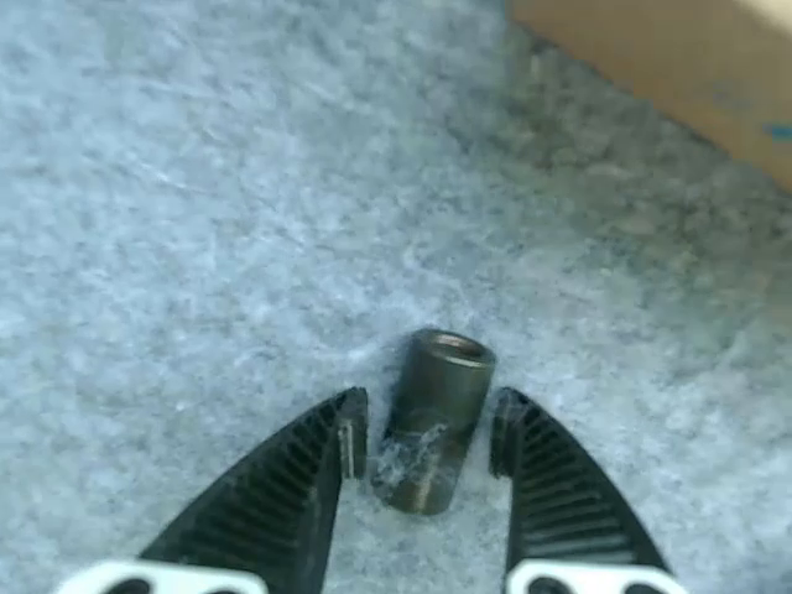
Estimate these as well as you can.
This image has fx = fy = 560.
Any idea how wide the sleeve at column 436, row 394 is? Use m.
Somewhere near 0.017 m.
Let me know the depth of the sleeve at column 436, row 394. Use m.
It's roughly 0.108 m from the lens.
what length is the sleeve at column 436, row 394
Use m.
It's about 0.037 m long.
